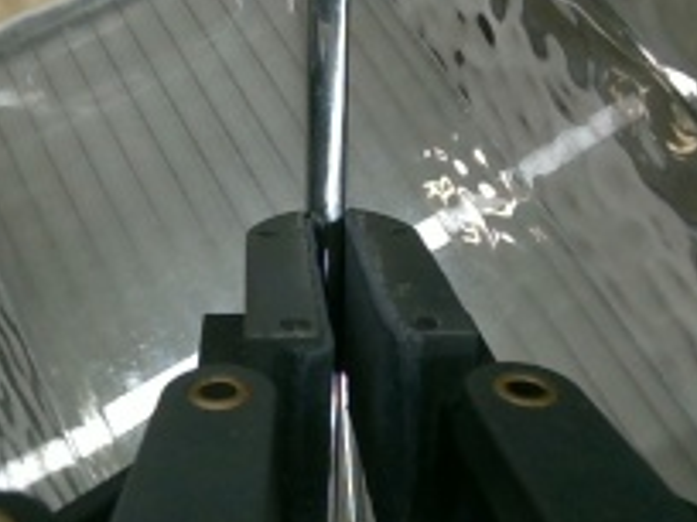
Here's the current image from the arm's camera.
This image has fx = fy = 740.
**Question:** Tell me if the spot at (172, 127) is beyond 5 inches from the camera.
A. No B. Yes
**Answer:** B

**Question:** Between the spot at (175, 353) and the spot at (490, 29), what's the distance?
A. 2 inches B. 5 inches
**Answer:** B

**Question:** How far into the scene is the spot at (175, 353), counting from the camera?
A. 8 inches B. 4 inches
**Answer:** A

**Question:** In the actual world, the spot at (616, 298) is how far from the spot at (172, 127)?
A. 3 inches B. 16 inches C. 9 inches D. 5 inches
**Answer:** D

